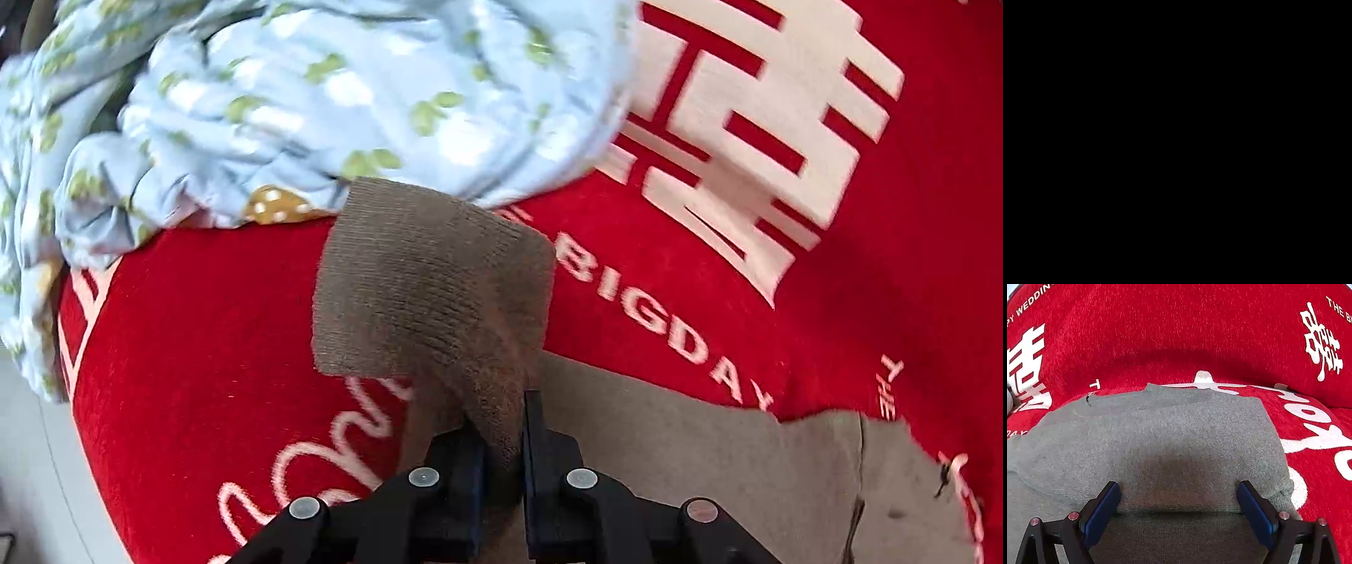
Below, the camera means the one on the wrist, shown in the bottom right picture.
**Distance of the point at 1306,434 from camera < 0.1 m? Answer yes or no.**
no

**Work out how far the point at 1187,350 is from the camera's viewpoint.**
0.257 m

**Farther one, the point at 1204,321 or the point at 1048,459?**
the point at 1204,321

